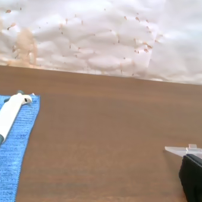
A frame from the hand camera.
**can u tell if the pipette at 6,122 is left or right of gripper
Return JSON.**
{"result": "left"}

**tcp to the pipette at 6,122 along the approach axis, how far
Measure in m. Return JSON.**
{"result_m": 0.201}

